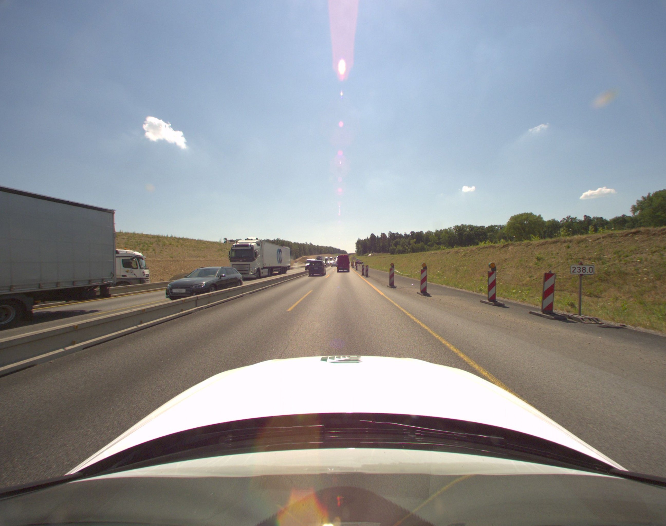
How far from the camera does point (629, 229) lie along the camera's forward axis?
39.9 ft

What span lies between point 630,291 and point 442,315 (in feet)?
26.1

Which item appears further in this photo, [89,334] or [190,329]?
[190,329]

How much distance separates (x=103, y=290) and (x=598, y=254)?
2128 cm

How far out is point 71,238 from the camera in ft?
25.6

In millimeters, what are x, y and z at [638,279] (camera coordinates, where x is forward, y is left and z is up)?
(9391, -11344, -665)

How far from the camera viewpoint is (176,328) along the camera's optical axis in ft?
19.5

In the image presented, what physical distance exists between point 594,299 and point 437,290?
5.93 metres

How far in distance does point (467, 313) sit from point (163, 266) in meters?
61.0

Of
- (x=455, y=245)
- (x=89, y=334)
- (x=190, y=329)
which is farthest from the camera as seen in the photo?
(x=455, y=245)

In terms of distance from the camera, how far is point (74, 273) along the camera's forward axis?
25.8 ft

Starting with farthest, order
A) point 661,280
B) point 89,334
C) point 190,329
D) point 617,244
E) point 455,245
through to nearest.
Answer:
point 455,245 → point 617,244 → point 661,280 → point 190,329 → point 89,334

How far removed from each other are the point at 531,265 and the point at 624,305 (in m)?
7.29

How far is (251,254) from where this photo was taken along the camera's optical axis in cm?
2530

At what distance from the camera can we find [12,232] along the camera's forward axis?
6.41 meters

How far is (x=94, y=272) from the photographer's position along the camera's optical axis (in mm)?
8538

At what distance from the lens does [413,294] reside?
1174 centimetres

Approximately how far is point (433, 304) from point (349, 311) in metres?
3.32

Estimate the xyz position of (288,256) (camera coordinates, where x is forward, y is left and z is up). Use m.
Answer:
(38.49, 7.64, 0.80)

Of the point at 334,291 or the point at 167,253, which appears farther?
the point at 167,253

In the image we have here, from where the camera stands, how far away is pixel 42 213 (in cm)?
705

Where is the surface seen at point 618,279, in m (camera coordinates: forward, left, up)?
(10.00, -11.28, -0.70)

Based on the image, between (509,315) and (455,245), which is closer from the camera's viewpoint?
(509,315)
